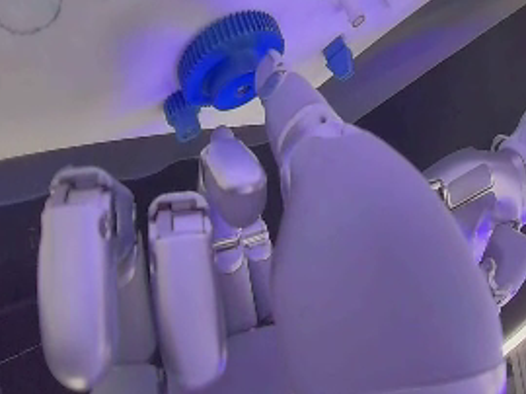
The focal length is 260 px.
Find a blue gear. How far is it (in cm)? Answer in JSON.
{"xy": [219, 65], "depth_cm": 12.2}
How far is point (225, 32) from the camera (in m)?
0.11
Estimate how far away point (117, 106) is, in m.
0.12
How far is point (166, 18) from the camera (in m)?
0.09
